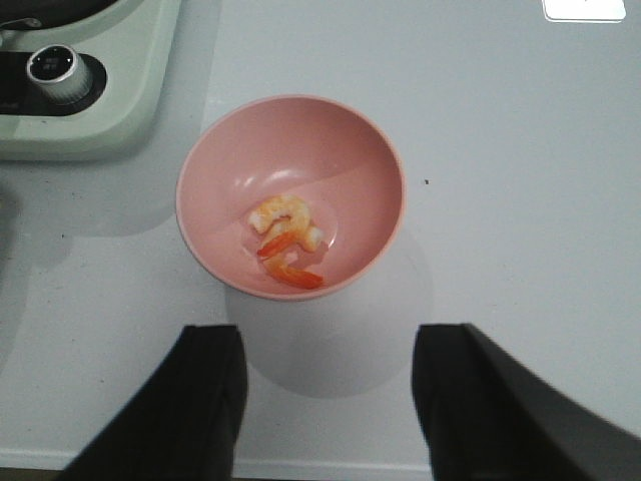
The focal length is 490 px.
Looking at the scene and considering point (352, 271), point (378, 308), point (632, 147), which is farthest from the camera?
point (632, 147)

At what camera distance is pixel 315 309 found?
0.320m

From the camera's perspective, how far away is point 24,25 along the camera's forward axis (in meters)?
0.339

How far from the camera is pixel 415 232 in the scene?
13.34 inches

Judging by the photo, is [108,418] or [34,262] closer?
[108,418]

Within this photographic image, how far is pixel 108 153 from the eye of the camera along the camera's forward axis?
0.335 meters

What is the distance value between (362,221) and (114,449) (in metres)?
0.255

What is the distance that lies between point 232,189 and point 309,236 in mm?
61

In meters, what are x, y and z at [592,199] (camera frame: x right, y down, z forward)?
(0.191, -0.020, 0.345)

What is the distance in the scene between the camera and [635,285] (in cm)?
31.9

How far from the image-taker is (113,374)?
0.307 meters

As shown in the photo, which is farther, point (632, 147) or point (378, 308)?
point (632, 147)

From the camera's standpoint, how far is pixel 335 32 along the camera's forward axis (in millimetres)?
415

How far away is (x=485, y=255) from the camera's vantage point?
1.085 ft

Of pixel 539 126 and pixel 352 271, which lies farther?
pixel 539 126

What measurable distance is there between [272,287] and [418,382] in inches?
7.97

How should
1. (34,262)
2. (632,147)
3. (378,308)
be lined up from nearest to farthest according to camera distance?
(378,308) → (34,262) → (632,147)

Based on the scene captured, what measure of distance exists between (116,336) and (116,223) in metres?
0.080

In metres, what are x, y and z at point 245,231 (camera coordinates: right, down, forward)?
(-0.048, 0.002, 0.328)

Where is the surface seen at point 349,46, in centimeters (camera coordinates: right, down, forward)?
(2.6, -15.0, 40.8)

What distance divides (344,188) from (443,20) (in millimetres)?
189

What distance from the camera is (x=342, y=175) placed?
0.336 m

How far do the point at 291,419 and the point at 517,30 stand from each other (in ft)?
1.143
